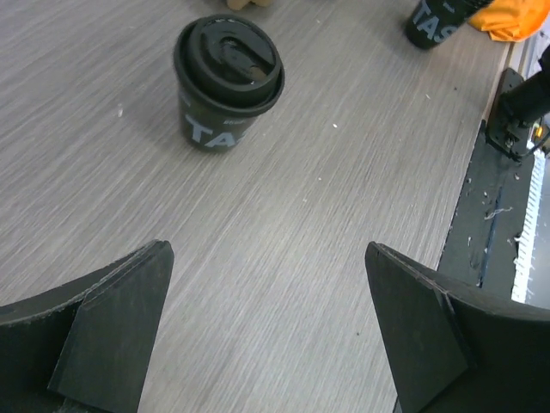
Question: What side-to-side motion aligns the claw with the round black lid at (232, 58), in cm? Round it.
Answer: left 3 centimetres

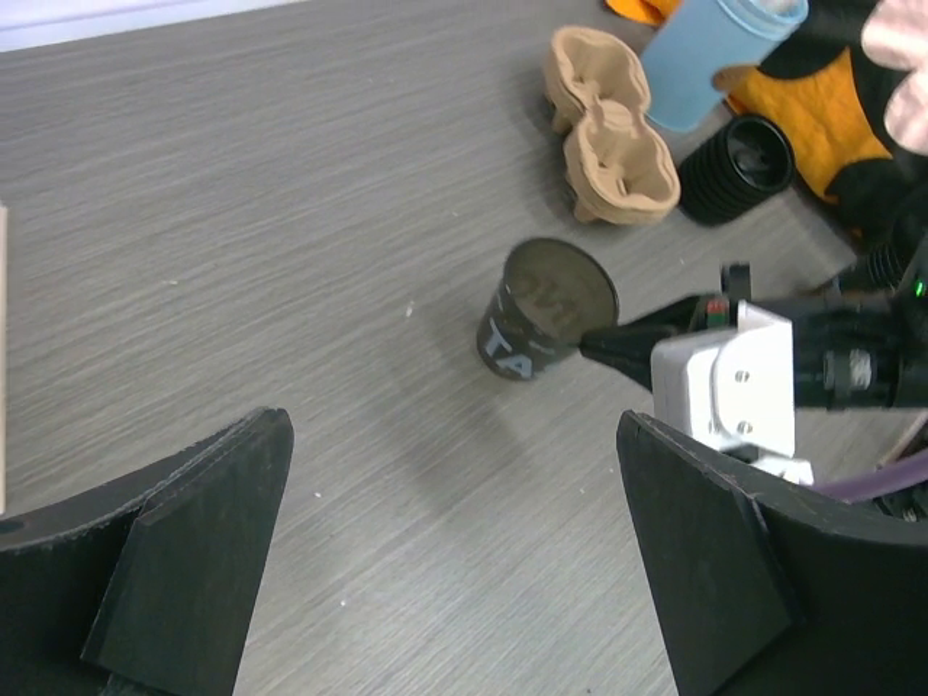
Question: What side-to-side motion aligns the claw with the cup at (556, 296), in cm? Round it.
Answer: right 7 centimetres

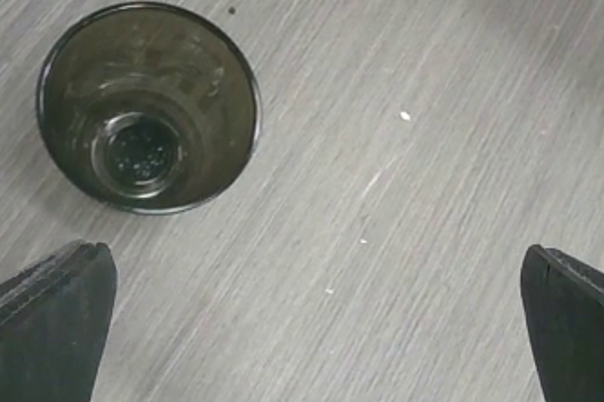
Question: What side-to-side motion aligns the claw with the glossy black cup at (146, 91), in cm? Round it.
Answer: left 9 centimetres

